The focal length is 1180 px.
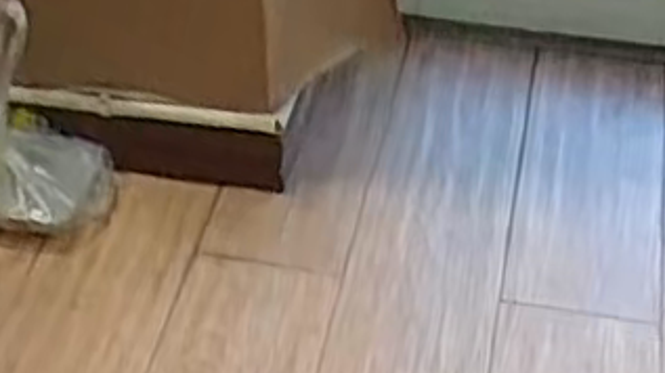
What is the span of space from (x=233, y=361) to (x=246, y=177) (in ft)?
0.728

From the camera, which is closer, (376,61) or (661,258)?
(661,258)

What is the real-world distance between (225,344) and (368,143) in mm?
289

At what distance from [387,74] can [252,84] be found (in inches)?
5.79

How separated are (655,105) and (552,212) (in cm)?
19.3

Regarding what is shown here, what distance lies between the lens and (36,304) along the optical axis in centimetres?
108.7

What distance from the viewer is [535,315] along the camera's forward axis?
1.075 m

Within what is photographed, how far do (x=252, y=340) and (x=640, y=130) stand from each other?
0.469 meters

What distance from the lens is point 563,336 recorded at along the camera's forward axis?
3.485 feet

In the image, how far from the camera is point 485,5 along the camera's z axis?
4.489ft

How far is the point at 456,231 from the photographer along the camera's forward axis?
3.743 ft

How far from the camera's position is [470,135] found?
4.200 ft

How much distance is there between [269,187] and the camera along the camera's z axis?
118.5 centimetres

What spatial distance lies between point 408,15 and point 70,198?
463 millimetres

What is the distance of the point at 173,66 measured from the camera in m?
1.223

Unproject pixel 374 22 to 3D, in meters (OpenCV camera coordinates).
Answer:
(0.046, -0.180, 1.303)

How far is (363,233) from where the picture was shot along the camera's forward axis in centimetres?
116.1

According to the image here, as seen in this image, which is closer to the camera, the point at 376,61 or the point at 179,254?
the point at 179,254

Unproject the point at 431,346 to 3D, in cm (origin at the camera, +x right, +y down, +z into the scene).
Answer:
(8.8, 14.3, 104.7)

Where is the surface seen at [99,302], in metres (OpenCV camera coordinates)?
(-0.212, 0.106, 1.074)
